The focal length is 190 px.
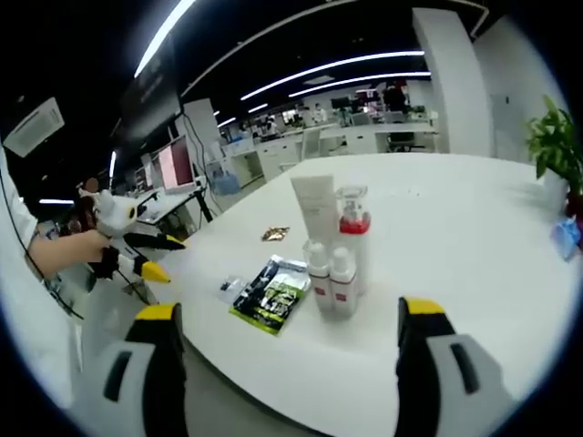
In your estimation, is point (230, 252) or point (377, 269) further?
point (230, 252)

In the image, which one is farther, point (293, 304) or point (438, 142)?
point (438, 142)

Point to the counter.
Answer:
(455, 246)

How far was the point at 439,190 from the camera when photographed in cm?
46.1

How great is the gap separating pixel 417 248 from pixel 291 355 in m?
0.296

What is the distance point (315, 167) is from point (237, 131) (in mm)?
4906

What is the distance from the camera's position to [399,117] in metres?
2.793

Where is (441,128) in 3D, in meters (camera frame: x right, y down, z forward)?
(2.135, -1.251, 1.829)

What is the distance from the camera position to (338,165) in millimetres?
960

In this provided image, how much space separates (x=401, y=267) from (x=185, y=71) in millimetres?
4259

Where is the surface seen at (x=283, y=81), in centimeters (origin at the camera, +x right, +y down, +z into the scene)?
(-15.5, -364.8, 417.4)

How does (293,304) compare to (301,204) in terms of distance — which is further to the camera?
(293,304)

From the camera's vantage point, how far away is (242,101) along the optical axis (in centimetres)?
479.9

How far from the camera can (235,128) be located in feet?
16.617

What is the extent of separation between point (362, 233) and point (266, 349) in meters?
0.208

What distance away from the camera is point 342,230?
0.762 ft

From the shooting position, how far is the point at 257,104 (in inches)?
192.14

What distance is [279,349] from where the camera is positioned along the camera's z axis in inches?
8.74
